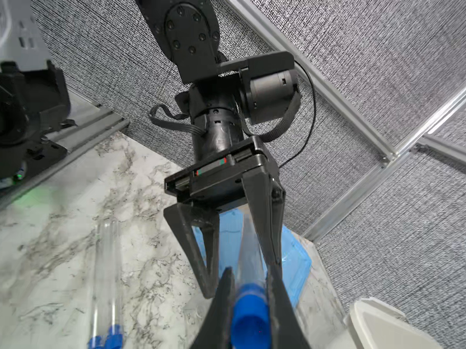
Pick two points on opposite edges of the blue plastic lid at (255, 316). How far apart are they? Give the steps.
Physical size ≈ 1.2 cm
Endpoints: (233, 316), (268, 316)
Size in the image = 268 - 233 = 35 px
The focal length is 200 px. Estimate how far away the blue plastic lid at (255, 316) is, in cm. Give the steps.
Depth = focal length × physical size / size in the image = 200 × 1.2 / 35 = 6.9 cm
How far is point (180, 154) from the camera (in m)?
0.598
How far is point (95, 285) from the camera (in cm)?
23.6
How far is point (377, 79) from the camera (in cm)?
54.8
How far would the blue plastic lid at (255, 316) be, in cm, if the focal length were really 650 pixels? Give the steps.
Depth = focal length × physical size / size in the image = 650 × 1.2 / 35 = 22.3 cm
